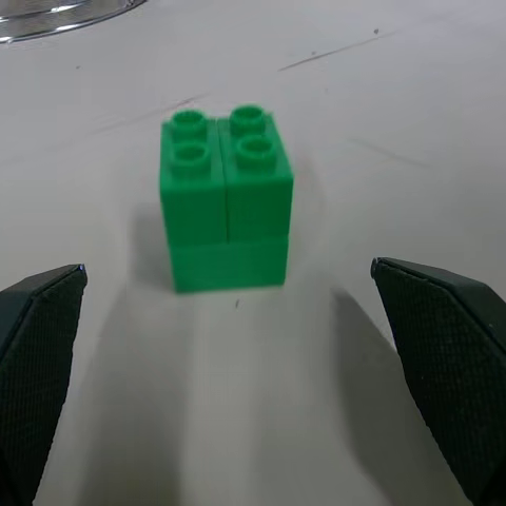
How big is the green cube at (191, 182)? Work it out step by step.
True size ≈ 3.6 cm
Edges: (186, 110), (197, 244)
Apparent size = √((197 - 186)² + (244 - 110)²) = 134 px
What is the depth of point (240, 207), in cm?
9.7
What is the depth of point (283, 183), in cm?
9.2
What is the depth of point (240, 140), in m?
0.097
